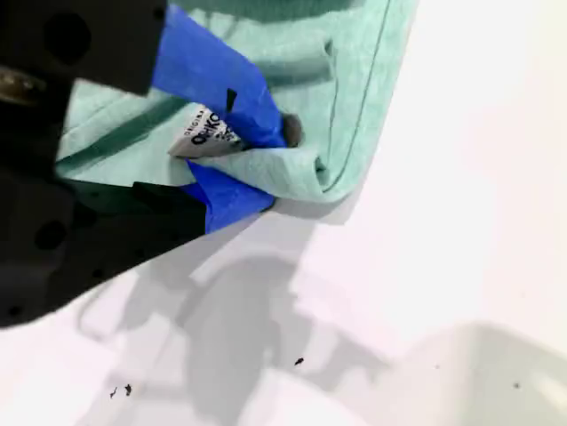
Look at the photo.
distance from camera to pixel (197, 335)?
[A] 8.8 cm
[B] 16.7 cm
[A] 8.8 cm
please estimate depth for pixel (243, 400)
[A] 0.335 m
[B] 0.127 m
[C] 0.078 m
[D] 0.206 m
[C] 0.078 m
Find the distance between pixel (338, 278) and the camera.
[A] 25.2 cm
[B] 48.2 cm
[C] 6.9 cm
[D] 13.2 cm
[C] 6.9 cm
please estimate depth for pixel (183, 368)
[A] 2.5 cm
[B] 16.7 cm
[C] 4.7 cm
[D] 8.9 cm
[D] 8.9 cm
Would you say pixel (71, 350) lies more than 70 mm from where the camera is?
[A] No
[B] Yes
[B] Yes
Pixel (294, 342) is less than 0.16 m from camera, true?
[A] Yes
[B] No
[A] Yes
